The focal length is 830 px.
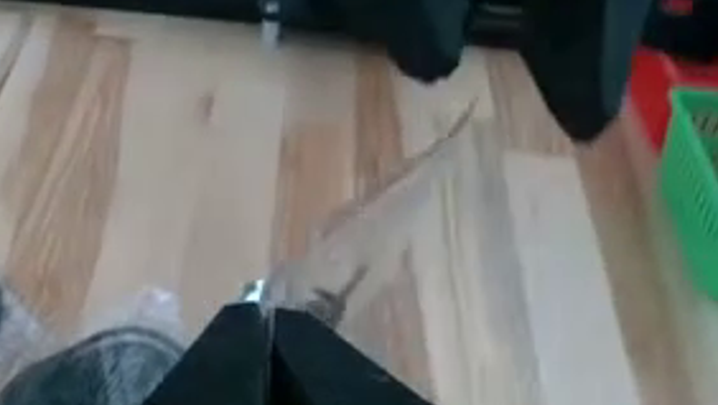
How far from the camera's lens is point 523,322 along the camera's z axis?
17.16 inches

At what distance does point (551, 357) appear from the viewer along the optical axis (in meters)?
0.424

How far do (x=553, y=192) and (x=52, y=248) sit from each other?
0.285 meters

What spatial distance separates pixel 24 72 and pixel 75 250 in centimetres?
15.8

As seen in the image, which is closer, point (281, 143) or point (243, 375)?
point (243, 375)

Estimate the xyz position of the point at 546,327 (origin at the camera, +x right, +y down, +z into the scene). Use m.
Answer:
(0.089, 0.061, 0.436)

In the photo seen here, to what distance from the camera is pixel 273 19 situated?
1.836 ft

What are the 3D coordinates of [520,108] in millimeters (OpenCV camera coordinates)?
(99, -60, 557)

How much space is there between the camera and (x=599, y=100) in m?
0.185

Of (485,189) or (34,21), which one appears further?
(34,21)

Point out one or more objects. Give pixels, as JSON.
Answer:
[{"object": "clear wrap", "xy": [316, 271]}]

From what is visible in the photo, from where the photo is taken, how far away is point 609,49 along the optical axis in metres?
0.191

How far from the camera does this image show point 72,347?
0.369 m

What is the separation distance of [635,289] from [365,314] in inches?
5.68

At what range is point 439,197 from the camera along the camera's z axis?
489mm

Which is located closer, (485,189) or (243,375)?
(243,375)

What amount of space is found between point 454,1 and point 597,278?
31.4 cm

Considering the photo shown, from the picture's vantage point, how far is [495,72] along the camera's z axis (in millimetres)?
580
